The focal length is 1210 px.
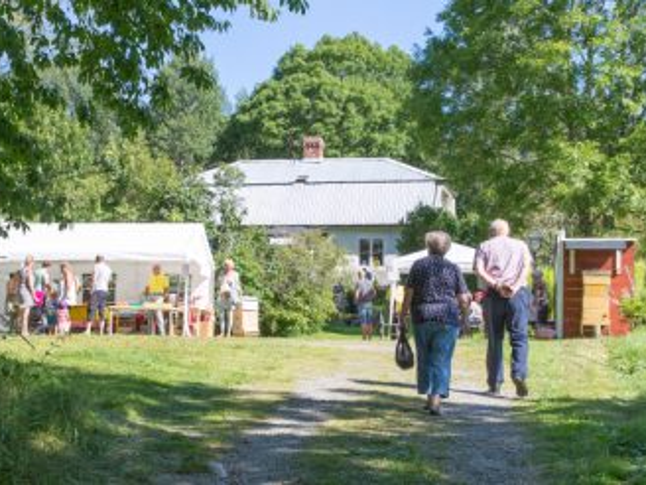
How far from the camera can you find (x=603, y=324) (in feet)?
67.3

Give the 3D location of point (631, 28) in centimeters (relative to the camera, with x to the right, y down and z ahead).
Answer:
(720, -501, 2907)

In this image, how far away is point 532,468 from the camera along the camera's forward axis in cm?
712

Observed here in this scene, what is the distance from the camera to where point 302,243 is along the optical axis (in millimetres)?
30496

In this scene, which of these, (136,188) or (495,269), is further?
(136,188)

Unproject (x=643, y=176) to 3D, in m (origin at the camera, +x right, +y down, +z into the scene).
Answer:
(7.43, -1.54, 28.92)

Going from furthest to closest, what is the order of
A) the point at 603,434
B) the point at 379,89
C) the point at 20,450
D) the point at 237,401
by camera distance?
the point at 379,89 > the point at 237,401 > the point at 603,434 > the point at 20,450

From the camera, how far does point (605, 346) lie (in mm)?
16932

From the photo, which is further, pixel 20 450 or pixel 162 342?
pixel 162 342

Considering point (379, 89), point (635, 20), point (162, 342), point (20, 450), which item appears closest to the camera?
point (20, 450)

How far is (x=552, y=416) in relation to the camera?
8994mm

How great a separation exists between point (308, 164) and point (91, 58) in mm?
51298

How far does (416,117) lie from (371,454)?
25683 mm

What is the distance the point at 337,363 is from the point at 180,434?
593 cm

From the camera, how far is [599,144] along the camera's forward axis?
29.5 m

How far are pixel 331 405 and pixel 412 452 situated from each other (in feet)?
7.44

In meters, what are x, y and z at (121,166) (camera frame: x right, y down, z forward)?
(-7.28, -2.74, 43.27)

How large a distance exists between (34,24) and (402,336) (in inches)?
151

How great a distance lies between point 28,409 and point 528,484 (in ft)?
9.63

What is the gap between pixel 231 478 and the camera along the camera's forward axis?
22.1 feet

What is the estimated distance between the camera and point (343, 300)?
1299 inches

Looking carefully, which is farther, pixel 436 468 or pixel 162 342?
pixel 162 342

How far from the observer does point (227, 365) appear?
42.6 ft
